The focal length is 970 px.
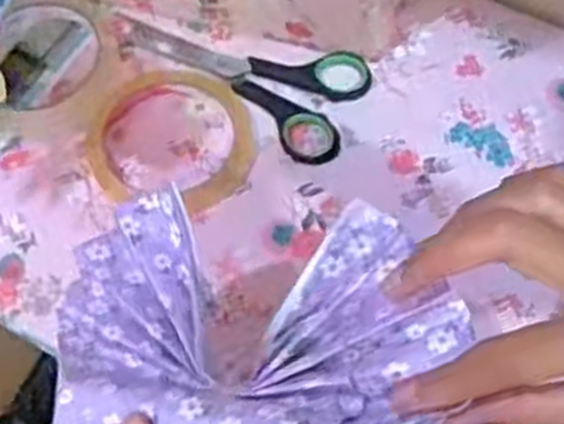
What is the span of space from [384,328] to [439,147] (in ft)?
0.780

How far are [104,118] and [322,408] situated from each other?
11.31 inches

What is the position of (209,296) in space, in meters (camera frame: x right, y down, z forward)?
(-0.039, 0.046, 0.529)

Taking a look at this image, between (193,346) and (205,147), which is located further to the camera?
(205,147)

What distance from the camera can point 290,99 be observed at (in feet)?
1.907

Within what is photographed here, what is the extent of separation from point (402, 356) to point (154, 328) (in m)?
0.100

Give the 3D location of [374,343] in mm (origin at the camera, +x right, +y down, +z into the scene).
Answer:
(34, 48, 349)

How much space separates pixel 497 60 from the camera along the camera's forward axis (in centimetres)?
58.4

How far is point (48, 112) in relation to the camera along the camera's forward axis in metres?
0.586

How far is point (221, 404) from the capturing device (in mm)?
346

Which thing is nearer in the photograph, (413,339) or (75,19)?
(413,339)

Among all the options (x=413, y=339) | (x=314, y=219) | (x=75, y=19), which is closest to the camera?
(x=413, y=339)

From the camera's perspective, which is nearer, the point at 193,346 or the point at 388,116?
the point at 193,346

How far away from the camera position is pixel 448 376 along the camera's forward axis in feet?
1.065

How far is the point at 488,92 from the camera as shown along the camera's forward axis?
57.6cm

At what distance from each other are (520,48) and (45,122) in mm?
290

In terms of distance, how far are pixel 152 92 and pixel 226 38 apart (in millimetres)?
59

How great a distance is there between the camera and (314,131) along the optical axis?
56.9 centimetres

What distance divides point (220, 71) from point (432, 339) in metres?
0.295

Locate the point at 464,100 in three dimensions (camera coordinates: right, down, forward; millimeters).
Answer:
(110, -67, 576)

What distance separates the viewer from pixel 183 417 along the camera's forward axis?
34.4 cm

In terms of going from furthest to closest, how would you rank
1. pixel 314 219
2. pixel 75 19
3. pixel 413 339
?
pixel 75 19
pixel 314 219
pixel 413 339

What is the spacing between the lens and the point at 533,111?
566mm
